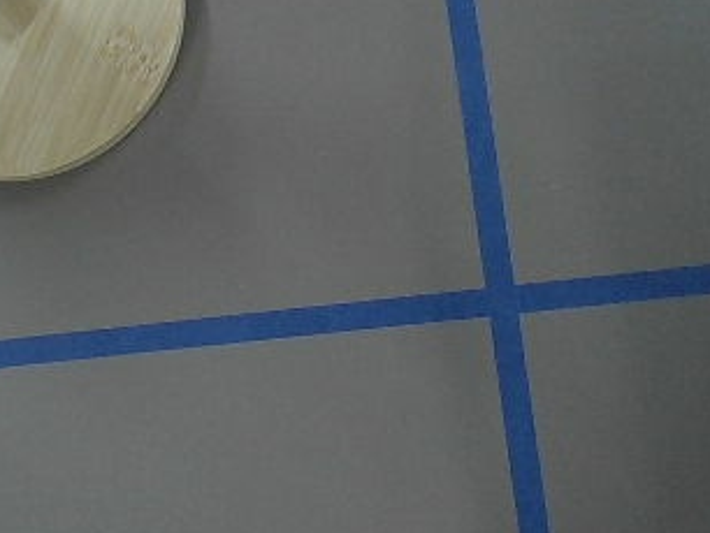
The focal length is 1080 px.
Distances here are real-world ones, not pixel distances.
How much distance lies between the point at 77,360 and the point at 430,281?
12.7cm

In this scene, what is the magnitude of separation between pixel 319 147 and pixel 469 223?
0.06 metres

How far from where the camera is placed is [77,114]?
370 millimetres

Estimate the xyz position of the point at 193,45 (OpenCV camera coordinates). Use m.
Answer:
(-0.058, -0.081, 0.387)

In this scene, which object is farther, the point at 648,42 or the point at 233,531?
the point at 648,42

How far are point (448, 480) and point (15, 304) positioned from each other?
16.3 centimetres

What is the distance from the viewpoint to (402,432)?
0.37 metres

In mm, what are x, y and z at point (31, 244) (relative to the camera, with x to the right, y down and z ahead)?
(-116, -8, 376)

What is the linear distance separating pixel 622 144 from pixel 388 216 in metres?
0.08

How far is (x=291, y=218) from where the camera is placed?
381mm

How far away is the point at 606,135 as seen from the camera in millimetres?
389

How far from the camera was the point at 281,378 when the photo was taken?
374 millimetres

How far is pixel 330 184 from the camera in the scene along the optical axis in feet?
1.26

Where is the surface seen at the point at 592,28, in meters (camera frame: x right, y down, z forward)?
(0.083, -0.084, 0.394)

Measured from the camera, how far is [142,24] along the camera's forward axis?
0.38 metres

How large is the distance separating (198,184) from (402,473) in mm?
123

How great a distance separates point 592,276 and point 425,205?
61mm

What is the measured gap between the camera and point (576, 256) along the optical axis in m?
0.38

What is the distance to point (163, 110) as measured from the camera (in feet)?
1.26

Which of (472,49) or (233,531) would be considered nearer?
(233,531)
